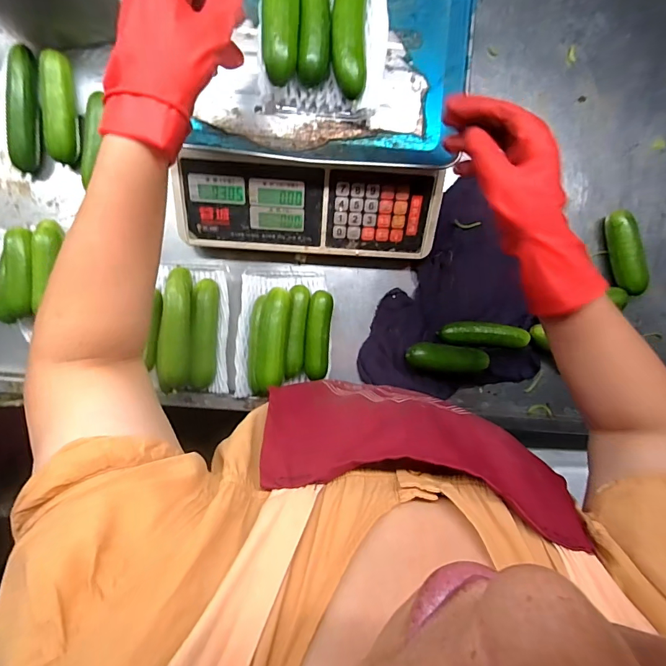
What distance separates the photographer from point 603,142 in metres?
0.53

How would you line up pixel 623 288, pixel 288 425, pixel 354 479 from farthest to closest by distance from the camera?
pixel 623 288, pixel 288 425, pixel 354 479

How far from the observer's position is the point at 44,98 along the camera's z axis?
0.47 m

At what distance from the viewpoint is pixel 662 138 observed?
0.54m

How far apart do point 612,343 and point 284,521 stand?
30.4 cm

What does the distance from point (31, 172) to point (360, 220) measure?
42.9 cm

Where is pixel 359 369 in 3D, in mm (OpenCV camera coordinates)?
(36, 51, 539)

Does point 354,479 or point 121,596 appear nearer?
point 121,596

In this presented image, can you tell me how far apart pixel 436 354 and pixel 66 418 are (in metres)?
0.37

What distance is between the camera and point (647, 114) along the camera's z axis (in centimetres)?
53.8

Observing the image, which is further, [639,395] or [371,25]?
[371,25]

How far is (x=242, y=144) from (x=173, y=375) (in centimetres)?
27.2

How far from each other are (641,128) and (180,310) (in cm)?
65.9

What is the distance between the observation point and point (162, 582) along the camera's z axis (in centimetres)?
18.2

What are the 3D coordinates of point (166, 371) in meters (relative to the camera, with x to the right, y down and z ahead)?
(-0.195, 0.045, 0.458)

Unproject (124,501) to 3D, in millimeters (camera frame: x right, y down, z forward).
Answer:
(-110, 89, 206)

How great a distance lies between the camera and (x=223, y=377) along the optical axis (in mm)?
502

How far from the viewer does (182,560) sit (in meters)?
0.19

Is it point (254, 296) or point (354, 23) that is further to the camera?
point (254, 296)

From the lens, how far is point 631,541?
234 mm

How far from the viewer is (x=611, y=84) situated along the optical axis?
528mm

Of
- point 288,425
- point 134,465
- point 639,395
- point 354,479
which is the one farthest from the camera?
point 639,395

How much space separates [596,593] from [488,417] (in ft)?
1.16
